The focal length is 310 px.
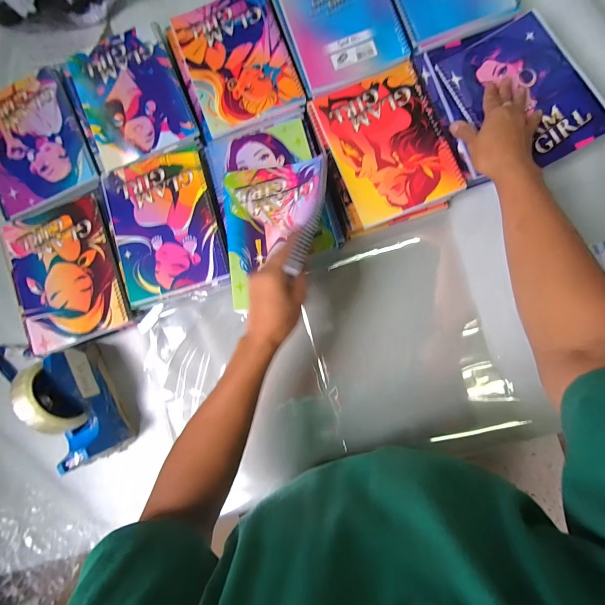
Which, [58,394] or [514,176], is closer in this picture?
[514,176]

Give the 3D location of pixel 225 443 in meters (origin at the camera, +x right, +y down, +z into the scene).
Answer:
(-0.079, 0.146, 0.316)

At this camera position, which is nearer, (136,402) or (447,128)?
(447,128)

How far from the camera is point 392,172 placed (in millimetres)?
420

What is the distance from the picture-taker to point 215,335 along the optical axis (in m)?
0.476

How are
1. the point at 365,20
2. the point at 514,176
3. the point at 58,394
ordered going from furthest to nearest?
the point at 365,20
the point at 58,394
the point at 514,176

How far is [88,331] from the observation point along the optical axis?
0.435 m

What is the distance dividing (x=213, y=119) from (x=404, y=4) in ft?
1.040

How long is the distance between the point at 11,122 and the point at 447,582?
736 millimetres

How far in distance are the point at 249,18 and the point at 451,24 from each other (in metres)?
0.290

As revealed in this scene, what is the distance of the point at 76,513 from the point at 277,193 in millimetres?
564

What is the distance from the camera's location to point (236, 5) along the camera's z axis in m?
0.456

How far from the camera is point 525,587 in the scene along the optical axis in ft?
0.514

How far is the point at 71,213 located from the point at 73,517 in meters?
0.454

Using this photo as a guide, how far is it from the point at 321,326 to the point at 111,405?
330 millimetres

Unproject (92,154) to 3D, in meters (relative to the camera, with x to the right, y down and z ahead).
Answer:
(-0.311, -0.220, 0.455)

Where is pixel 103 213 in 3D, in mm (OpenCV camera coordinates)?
(-293, -131, 451)

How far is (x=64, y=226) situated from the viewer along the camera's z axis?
0.449m

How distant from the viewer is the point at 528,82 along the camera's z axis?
16.40 inches

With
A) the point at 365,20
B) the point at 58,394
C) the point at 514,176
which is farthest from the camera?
the point at 365,20

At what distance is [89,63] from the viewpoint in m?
0.463

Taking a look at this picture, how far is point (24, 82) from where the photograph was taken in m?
0.470

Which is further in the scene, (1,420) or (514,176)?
(1,420)
